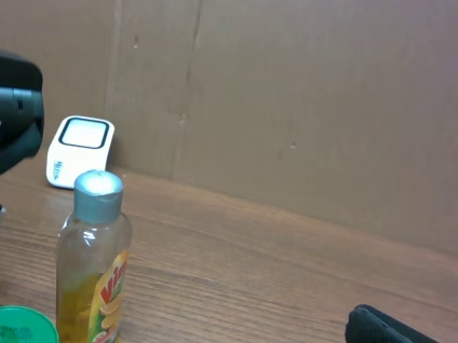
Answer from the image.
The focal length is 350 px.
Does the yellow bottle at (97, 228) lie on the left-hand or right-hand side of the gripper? left
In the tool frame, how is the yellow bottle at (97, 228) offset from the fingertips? 2.1 inches to the left, 1.6 inches down, 4.8 inches forward
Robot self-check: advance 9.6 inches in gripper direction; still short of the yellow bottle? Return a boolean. false
